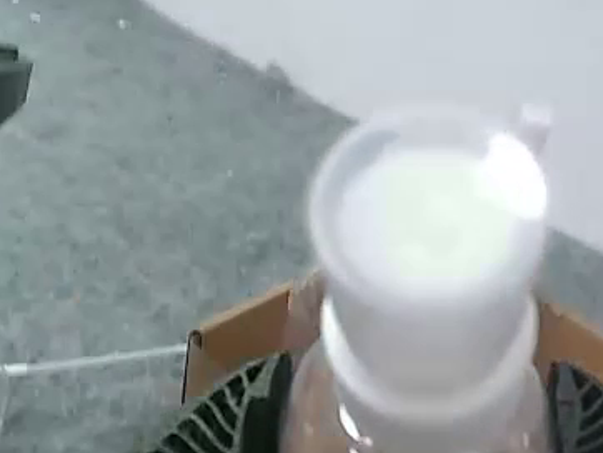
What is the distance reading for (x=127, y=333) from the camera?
1.189 ft

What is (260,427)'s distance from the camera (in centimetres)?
11.5

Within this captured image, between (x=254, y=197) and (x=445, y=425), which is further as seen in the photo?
(x=254, y=197)

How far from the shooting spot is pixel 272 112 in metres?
0.574

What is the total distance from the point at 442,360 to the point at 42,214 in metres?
0.373

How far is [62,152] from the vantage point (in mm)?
477

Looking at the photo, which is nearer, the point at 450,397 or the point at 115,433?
the point at 450,397

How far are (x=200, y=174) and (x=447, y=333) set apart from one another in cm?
41.4

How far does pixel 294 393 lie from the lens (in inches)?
4.61

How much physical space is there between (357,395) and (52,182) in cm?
38.3

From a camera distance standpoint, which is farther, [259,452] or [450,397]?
[259,452]

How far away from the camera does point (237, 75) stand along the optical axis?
0.613m

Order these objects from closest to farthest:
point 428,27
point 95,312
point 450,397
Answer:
point 450,397 → point 95,312 → point 428,27

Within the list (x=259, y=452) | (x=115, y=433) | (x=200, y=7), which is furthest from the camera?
(x=200, y=7)

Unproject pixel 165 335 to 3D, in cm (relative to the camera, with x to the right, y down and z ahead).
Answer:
(-6.3, 5.1, 36.5)

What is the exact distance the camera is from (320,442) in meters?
0.110

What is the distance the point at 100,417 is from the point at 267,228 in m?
0.160

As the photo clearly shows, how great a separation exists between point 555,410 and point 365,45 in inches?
18.93

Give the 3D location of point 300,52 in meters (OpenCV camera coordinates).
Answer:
(0.000, -0.139, 0.605)

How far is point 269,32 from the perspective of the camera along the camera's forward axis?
61.9 cm

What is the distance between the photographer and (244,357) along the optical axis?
0.330 m

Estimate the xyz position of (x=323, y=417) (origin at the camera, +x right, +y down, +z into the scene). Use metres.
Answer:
(0.003, 0.028, 0.109)

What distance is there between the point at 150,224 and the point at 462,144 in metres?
0.369
